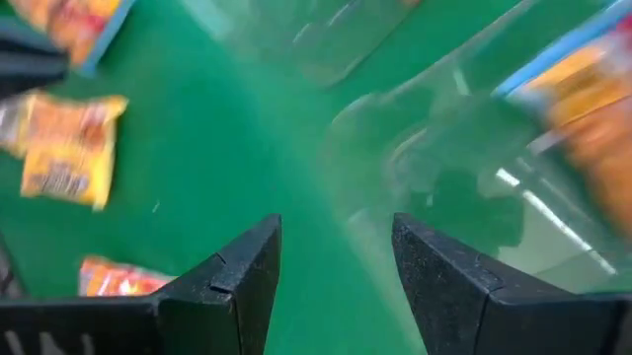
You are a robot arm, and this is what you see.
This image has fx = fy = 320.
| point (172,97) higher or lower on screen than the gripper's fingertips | higher |
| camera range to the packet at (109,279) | 12.9 inches |
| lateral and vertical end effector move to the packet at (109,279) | 8.7 inches to the left, 6.2 inches down |
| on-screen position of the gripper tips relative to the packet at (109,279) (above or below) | above |
